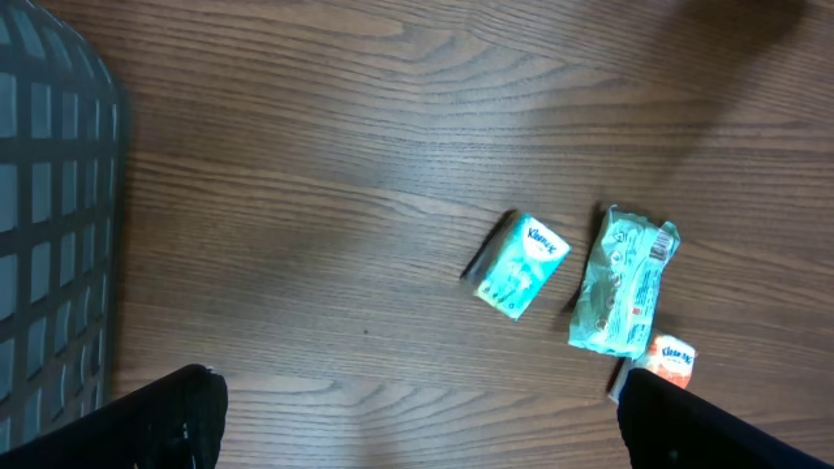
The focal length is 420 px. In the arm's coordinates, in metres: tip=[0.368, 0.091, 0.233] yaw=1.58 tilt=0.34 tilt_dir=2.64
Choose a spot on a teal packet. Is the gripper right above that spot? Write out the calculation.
Teal packet: pixel (635, 246)
Spot straight below the gripper: (365, 227)
Offset right in the picture ≈ 0.216 m
Offset up in the picture ≈ -0.014 m
Picture right, in the arm's axes = (cos(yaw), sin(yaw)) = (cos(1.58), sin(1.58)) = (-0.009, 1.000)
Picture up, in the arm's axes = (-sin(yaw), cos(yaw)) = (-1.000, -0.009)
Move = offset right × picture right + offset up × picture up = 0.216 × (-0.009, 1.000) + (-0.014) × (-1.000, -0.009) = (0.012, 0.216) m
Goal = tip + move = (0.368, 0.091) + (0.012, 0.216) = (0.380, 0.307) m
Distance to move = √(0.012² + 0.216²) = 0.216 m
Lined up (within 0.02 m)? 0.216 ≥ 0.02, so no
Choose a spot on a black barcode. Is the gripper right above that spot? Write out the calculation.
Black barcode: pixel (661, 245)
Spot straight below the gripper: (365, 227)
Offset right in the picture ≈ 0.242 m
Offset up in the picture ≈ -0.014 m
Picture right, in the arm's axes = (cos(yaw), sin(yaw)) = (cos(1.58), sin(1.58)) = (-0.009, 1.000)
Picture up, in the arm's axes = (-sin(yaw), cos(yaw)) = (-1.000, -0.009)
Move = offset right × picture right + offset up × picture up = 0.242 × (-0.009, 1.000) + (-0.014) × (-1.000, -0.009) = (0.012, 0.242) m
Goal = tip + move = (0.368, 0.091) + (0.012, 0.242) = (0.380, 0.333) m
Distance to move = √(0.012² + 0.242²) = 0.242 m
Lined up (within 0.02 m)? 0.242 ≥ 0.02, so no
